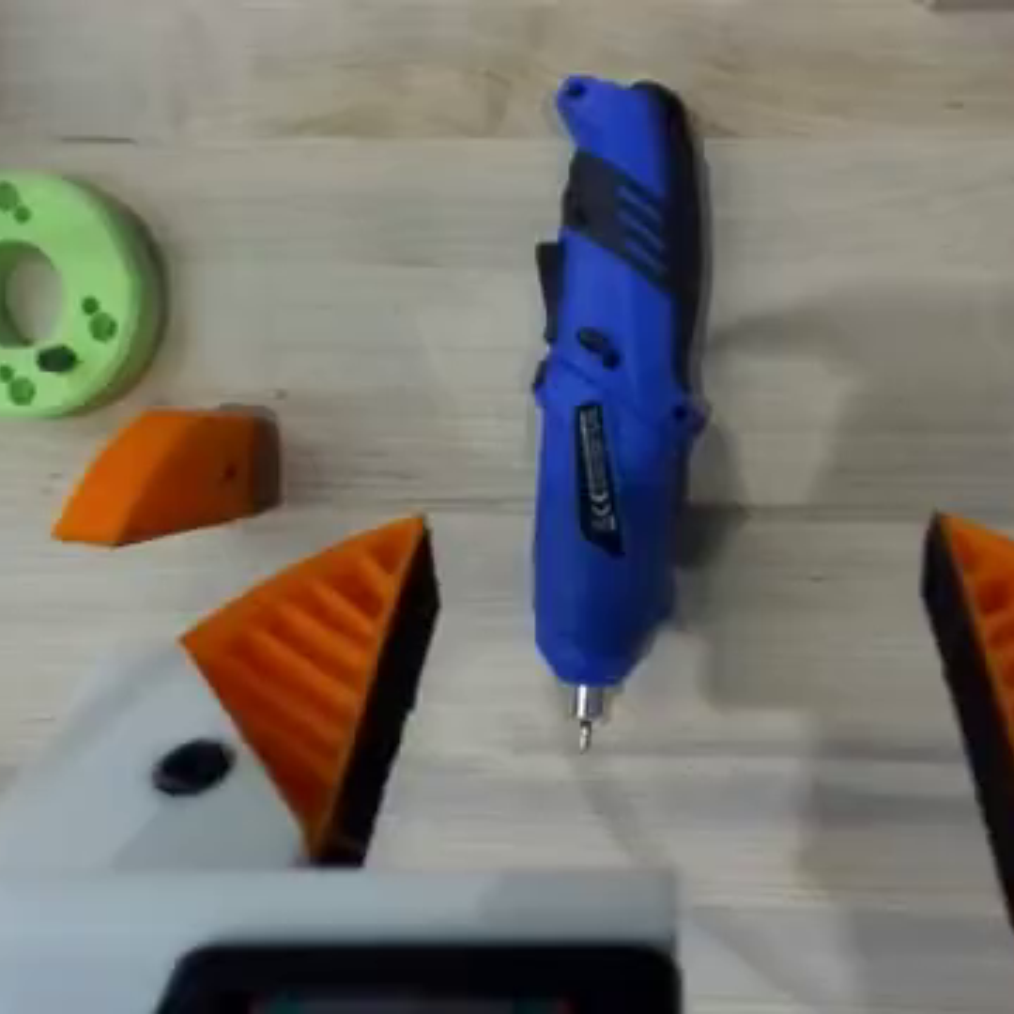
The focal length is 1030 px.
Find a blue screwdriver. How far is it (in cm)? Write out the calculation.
Position in the image: (621, 367)
Edge pixels: (614, 689), (625, 83)
Apparent size = √((625 - 614)² + (689 - 83)²) = 606 px
Physical size ≈ 20.0 cm
Depth = focal length · physical size / apparent size = 1030 · 20.0 / 606 = 34.0 cm
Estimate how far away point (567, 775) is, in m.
0.388
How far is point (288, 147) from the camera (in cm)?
37.7
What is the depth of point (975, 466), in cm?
37.0
